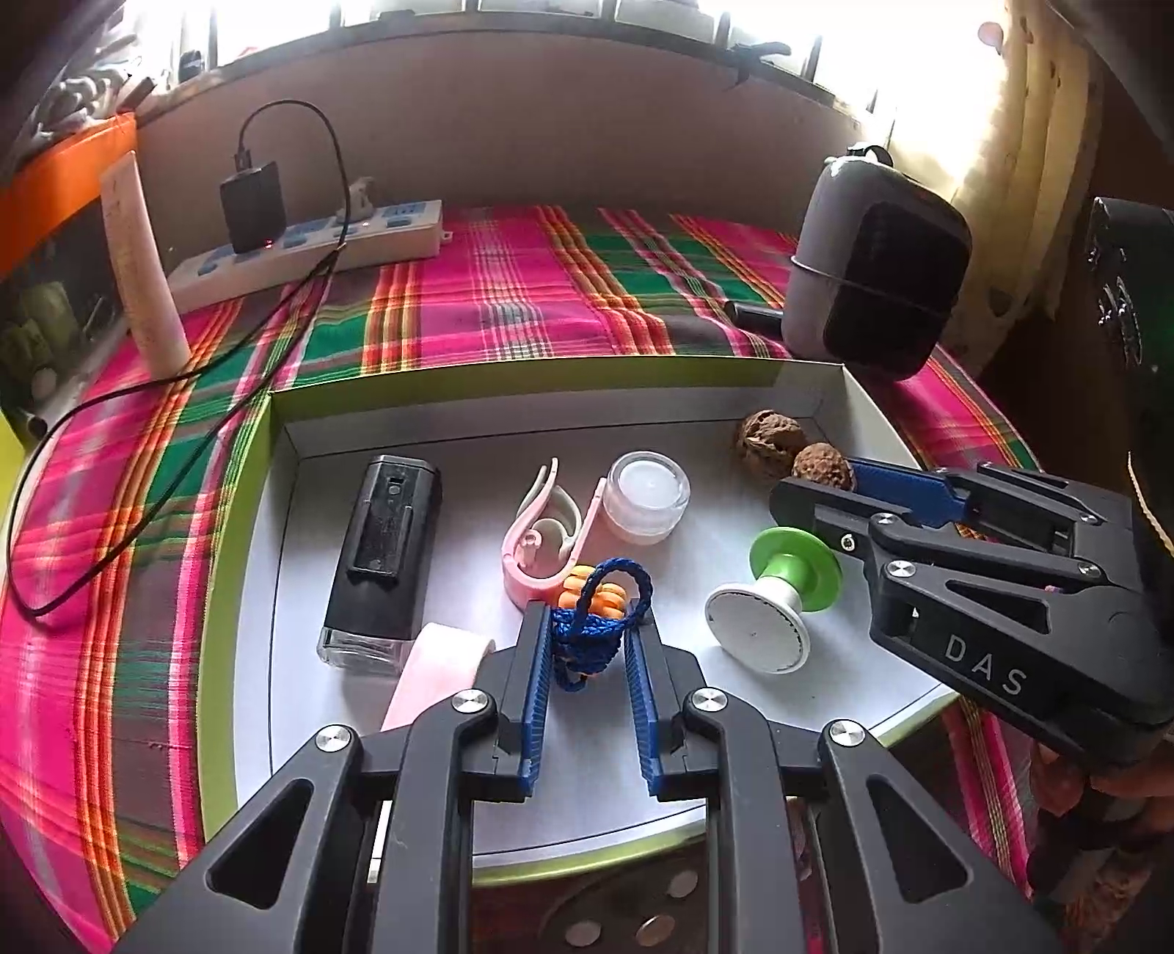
In relation to the spool, is the power strip right or left in the image?
1: right
2: left
2
For a robot that picked up the clip, which way would it carry it to reach the spool, left or right in the frame?
1: left
2: right
2
Compared to the shallow box at pixel (249, 514), does the clip lie to the left or the right in this wrist-camera image?
1: right
2: left
1
The lighter doesn't move. Which way, right or left, does the small jar need to travel in the image to reach it?
1: right
2: left
2
If the power strip were pushed to the small jar, would it move closer to the viewer or farther from the viewer?
1: farther
2: closer
2
Would a finger opening of 0.5 in be too small for the small jar?
1: Yes
2: No
1
Which way, up or down in the image, would the shallow box at pixel (249, 514) have to slide to end up at the power strip?
1: down
2: up
2
If the small jar is your reference, is the power strip up or down in this image?
1: up
2: down
1
